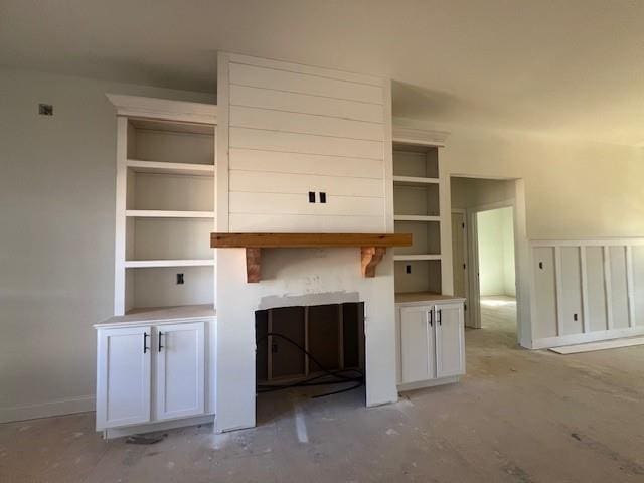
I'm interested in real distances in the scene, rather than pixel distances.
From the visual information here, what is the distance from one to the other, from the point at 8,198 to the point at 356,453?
3.33 meters

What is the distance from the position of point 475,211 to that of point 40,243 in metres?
5.49

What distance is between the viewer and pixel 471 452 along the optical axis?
2.05 metres

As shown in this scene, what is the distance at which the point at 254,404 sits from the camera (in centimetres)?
239

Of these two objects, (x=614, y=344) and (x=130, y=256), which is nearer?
(x=130, y=256)

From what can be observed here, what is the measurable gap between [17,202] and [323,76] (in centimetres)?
275

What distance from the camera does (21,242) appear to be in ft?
8.49

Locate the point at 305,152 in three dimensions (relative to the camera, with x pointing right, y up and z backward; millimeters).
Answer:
(-139, 745, -2625)

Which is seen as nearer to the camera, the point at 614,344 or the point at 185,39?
the point at 185,39

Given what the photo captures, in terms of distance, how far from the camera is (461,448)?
6.85 feet

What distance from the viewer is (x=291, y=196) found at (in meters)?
2.58

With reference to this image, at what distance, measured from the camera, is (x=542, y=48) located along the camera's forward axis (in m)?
2.40

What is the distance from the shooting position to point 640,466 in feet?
6.22

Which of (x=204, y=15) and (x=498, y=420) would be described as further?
(x=498, y=420)

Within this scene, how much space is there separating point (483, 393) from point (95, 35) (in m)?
4.26

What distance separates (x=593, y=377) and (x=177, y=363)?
4001mm

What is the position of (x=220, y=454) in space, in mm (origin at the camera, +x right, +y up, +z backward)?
(-662, -1393, -2053)

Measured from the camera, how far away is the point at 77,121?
273 cm

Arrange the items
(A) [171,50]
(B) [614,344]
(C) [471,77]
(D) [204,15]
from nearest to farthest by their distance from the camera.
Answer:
(D) [204,15], (A) [171,50], (C) [471,77], (B) [614,344]

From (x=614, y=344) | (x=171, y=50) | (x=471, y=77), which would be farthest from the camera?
(x=614, y=344)

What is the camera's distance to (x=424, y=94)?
124 inches

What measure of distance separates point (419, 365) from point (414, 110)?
269cm

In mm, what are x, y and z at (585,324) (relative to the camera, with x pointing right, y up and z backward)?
(3693, -1165, -4402)
